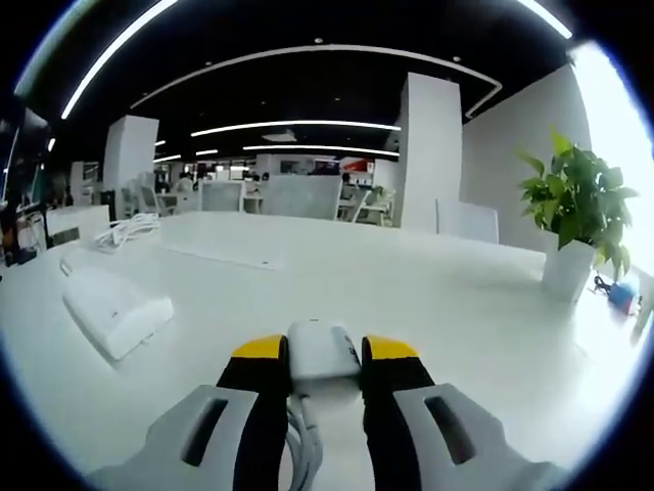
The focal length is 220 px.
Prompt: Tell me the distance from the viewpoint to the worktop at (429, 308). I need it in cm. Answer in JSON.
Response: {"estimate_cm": 24.4}

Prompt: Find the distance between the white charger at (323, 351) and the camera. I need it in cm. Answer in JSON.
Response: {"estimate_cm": 9.3}

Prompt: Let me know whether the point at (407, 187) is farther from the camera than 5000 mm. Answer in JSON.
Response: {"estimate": false}

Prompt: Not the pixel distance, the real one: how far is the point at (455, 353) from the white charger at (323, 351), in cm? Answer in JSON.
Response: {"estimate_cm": 14.9}

